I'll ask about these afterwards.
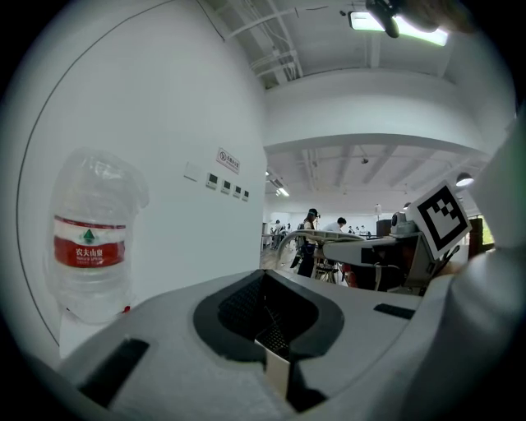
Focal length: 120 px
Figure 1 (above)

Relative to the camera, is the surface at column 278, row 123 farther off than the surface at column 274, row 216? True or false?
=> False.
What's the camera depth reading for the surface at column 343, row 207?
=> 4.14 m.
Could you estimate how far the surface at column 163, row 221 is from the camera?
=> 0.49 m.
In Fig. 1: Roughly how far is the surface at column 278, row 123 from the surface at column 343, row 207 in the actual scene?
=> 4.03 m.
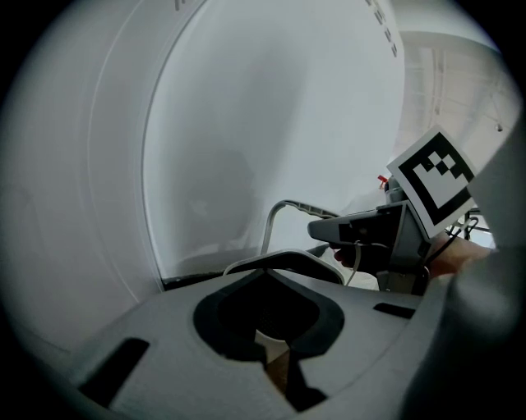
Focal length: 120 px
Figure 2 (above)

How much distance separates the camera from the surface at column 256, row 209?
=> 0.27 m.
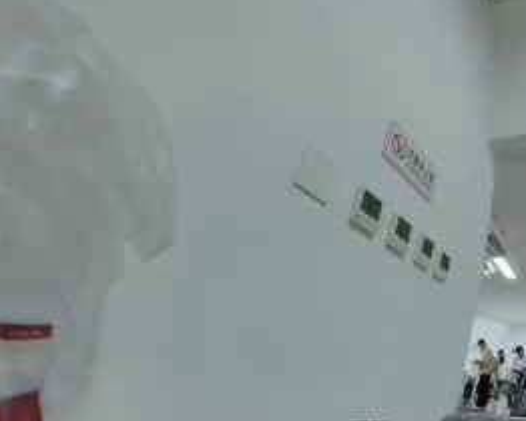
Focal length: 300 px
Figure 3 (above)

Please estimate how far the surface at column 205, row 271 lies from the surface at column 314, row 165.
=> 0.27 m.
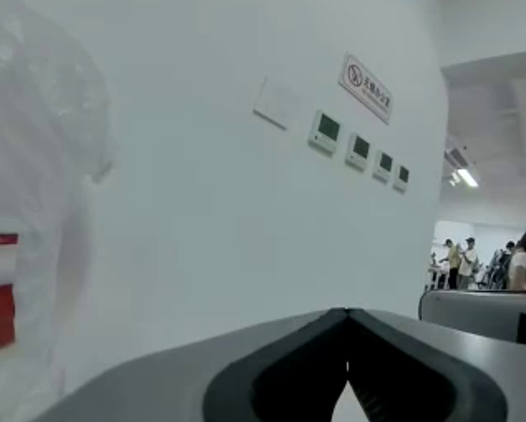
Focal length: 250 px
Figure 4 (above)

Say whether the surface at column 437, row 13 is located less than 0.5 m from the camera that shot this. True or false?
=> False.
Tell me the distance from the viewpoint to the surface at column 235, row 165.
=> 0.49 m.
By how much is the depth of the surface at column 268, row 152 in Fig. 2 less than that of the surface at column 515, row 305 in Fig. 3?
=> 3.78 m.
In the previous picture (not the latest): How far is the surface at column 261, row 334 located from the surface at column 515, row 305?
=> 5.88 m.
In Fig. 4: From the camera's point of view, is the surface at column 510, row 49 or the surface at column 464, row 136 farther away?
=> The surface at column 464, row 136.
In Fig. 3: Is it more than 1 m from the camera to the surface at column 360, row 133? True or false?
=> False.
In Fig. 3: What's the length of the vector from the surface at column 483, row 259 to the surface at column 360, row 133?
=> 0.86 m.
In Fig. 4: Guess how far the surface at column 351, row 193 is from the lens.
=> 0.65 m.
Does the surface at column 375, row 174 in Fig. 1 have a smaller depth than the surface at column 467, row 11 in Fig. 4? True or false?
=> False.
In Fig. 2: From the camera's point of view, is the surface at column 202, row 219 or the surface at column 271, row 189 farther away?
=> The surface at column 271, row 189.
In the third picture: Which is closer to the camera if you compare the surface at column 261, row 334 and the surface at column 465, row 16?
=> The surface at column 261, row 334.
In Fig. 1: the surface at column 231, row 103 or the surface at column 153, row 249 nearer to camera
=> The surface at column 153, row 249.
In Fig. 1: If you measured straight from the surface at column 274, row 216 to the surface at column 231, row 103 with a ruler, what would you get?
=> 4.30 m.
